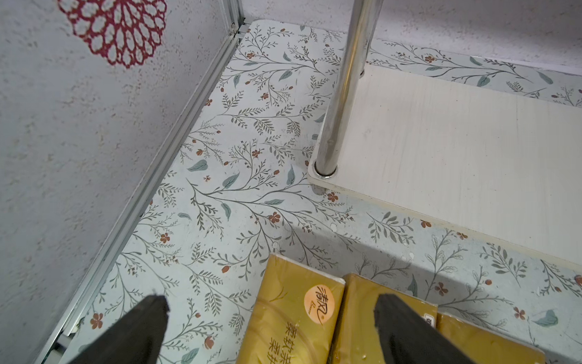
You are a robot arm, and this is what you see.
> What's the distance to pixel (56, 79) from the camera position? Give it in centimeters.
24.7 centimeters
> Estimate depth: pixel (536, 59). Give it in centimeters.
43.9 centimeters
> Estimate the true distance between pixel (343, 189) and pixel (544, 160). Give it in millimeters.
234 millimeters
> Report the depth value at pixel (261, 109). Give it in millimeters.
408 millimeters
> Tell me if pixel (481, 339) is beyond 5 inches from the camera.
yes
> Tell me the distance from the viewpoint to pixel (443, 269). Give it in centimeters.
30.9 centimeters
